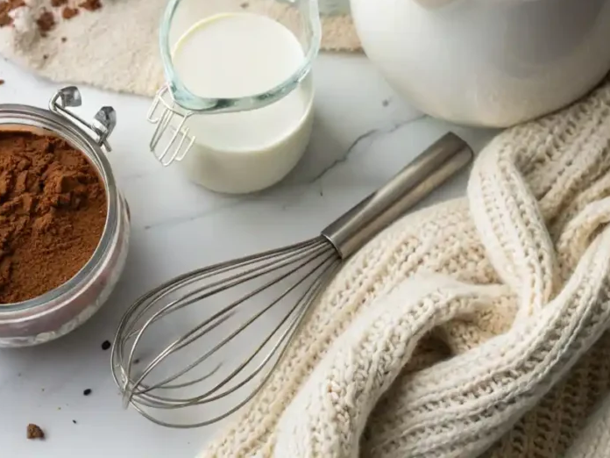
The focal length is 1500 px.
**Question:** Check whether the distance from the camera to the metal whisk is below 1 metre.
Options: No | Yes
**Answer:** Yes

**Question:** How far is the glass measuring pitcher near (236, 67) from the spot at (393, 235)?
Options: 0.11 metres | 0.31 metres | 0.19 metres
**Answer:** 0.11 metres

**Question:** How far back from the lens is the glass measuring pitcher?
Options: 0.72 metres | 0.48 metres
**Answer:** 0.72 metres

